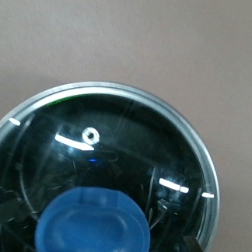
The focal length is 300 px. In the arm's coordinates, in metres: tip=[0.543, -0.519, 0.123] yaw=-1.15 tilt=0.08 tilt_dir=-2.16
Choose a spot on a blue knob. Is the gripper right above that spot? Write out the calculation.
Blue knob: at (93, 236)
Spot straight below the gripper: (91, 240)
Gap right in the image ≈ 0.001 m
Gap up in the image ≈ 0.003 m
Image right, in the arm's axes = (cos(yaw), sin(yaw)) = (cos(-1.15), sin(-1.15)) = (0.408, -0.913)
Image up, in the arm's axes = (-sin(yaw), cos(yaw)) = (0.913, 0.408)
Move = gap right * image right + gap up * image up = 0.001 * (0.408, -0.913) + 0.003 * (0.913, 0.408) = (0.003, 0.000) m
New position = tip + move = (0.543, -0.519) + (0.003, 0.000) = (0.546, -0.519) m
Length of the move = sqrt(0.003^2 + 0.000^2) = 0.003 m
Lined up (within 0.02 m)? 0.003 < 0.02, so yes
